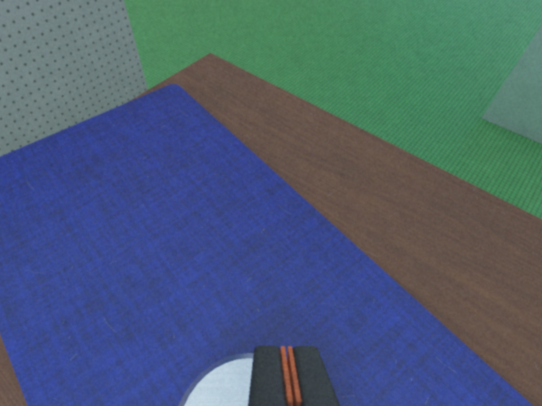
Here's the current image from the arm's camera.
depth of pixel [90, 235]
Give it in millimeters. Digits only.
295
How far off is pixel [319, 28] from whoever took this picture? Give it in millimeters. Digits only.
2204
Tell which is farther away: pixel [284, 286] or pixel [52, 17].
pixel [52, 17]
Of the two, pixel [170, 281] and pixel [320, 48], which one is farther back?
pixel [320, 48]
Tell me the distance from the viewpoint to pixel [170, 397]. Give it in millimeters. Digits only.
225
